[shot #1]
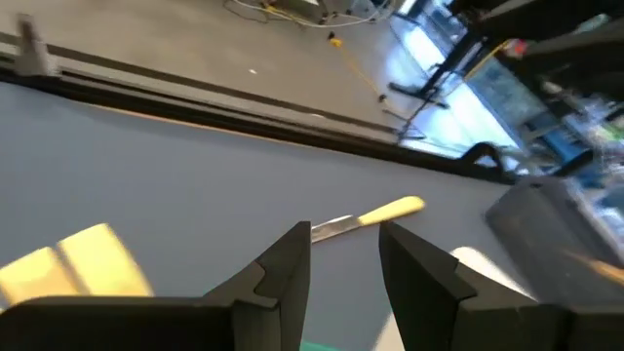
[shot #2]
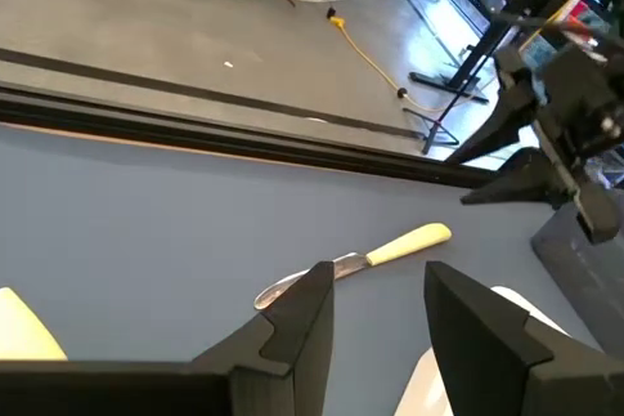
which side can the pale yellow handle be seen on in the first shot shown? right
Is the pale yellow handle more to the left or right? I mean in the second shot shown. right
